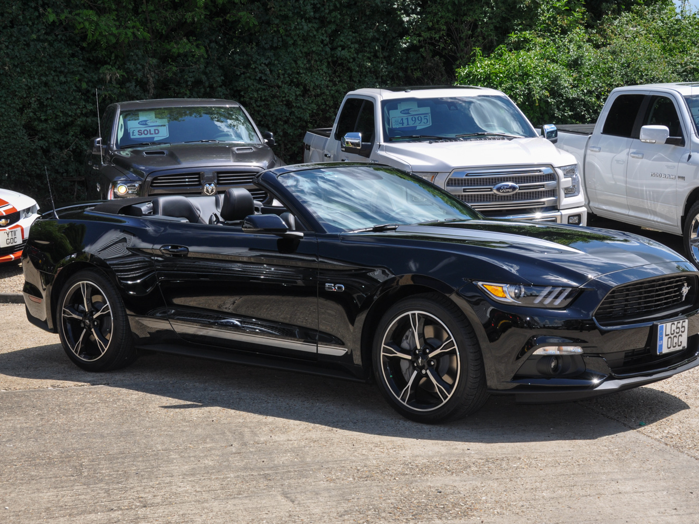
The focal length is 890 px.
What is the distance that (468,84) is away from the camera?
16461 mm

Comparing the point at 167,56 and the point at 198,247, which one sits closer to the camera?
the point at 198,247

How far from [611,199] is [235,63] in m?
9.83

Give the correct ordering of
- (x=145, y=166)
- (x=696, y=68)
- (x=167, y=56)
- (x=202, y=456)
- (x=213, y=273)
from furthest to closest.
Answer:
(x=167, y=56) → (x=696, y=68) → (x=145, y=166) → (x=213, y=273) → (x=202, y=456)

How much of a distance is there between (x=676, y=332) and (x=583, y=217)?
203 inches

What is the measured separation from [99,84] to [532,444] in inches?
586

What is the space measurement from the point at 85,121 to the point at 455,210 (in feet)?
42.6

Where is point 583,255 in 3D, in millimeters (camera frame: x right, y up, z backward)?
(1293, 36, -4898)

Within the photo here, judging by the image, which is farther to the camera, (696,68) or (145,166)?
(696,68)

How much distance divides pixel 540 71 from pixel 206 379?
11.4 m

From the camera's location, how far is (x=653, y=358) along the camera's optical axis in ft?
16.0

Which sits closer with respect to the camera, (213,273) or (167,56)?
(213,273)

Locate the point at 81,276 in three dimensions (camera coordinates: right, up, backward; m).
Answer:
(-1.96, -0.11, -6.55)

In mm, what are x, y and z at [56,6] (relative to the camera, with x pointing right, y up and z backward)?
(-5573, 4873, -17062)

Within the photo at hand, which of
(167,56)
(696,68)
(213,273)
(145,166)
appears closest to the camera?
(213,273)

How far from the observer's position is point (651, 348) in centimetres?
481

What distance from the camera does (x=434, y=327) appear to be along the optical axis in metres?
4.89

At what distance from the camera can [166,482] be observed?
13.9 feet

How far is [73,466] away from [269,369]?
1575 mm

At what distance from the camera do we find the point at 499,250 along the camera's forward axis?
4868 mm

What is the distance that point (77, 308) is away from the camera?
665 cm

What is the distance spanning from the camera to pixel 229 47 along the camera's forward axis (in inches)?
740

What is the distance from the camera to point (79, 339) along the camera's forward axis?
6617 millimetres
